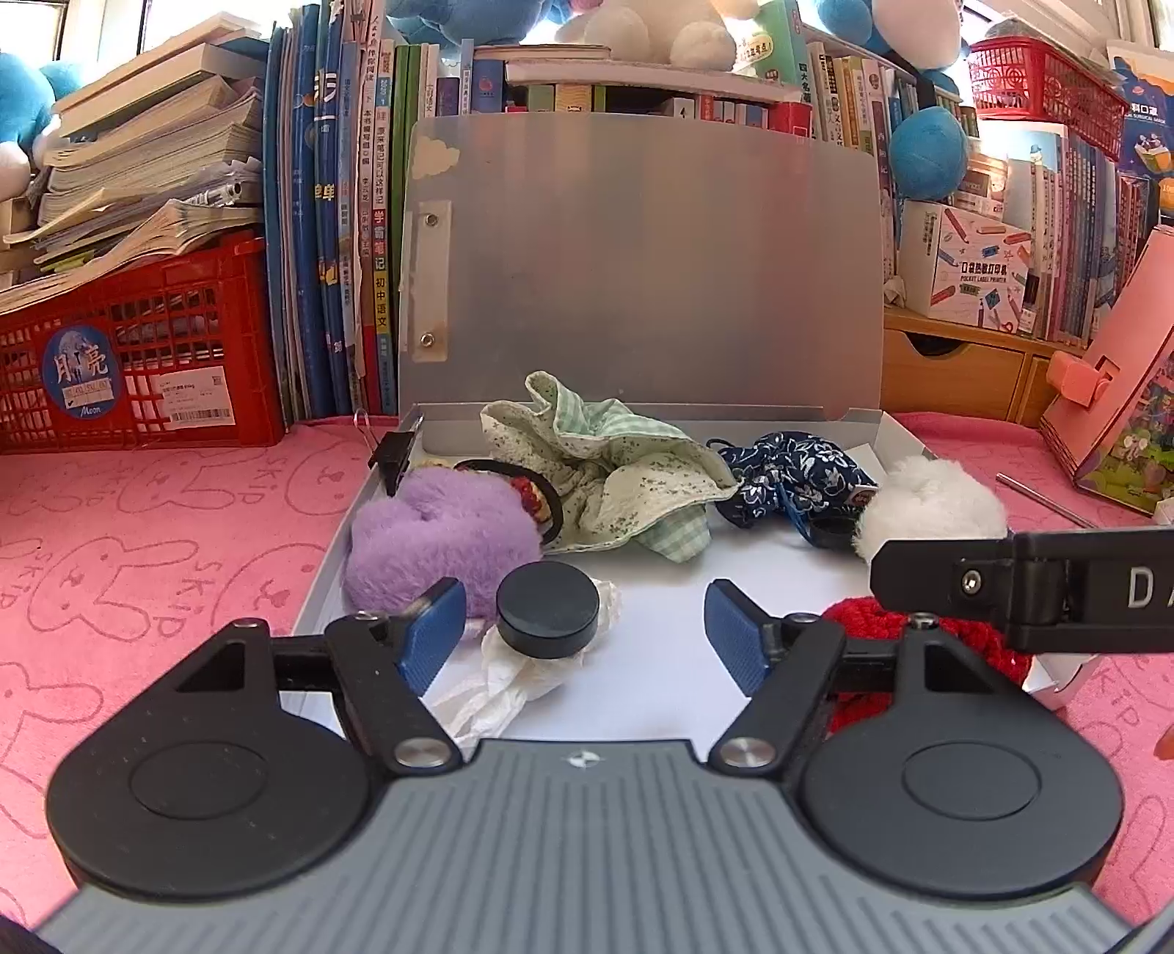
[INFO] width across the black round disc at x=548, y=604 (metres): 0.031
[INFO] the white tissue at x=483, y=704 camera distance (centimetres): 14.7
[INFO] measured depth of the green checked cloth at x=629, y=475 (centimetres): 23.6
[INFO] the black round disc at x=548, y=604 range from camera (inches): 6.6
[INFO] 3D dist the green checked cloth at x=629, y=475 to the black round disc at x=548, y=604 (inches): 3.3
